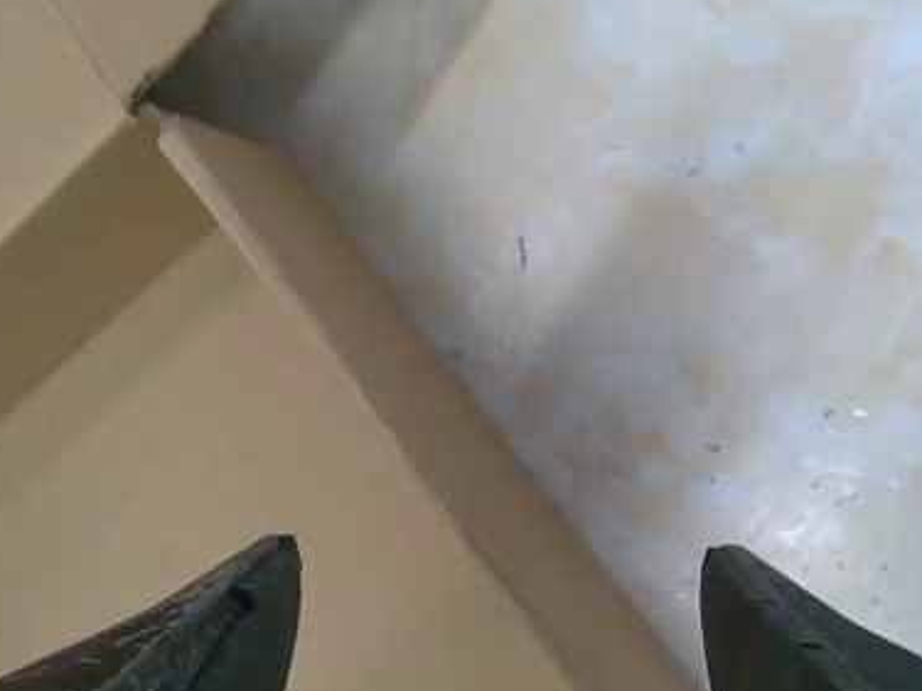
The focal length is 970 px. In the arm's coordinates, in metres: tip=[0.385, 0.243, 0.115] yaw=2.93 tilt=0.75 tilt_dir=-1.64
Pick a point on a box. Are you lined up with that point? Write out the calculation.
Box: pixel (67, 345)
Going straight down, the gripper lands at: (544, 468)
Error right in the image ≈ -0.124 m
Error up in the image ≈ 0.030 m
Image right, in the arm's axes = (cos(yaw), sin(yaw)) = (cos(2.93), sin(2.93)) = (-0.978, 0.210)
Image up, in the arm's axes = (-sin(yaw), cos(yaw)) = (-0.210, -0.978)
Move = error right × image right + error up × image up = -0.124 × (-0.978, 0.210) + 0.030 × (-0.210, -0.978) = (0.115, -0.055) m
Goal = tip + move = (0.385, 0.243) + (0.115, -0.055) = (0.500, 0.188) m
Distance to move = √(0.115² + (-0.055)²) = 0.127 m
Lined up (within 0.02 m)? 0.127 ≥ 0.02, so no
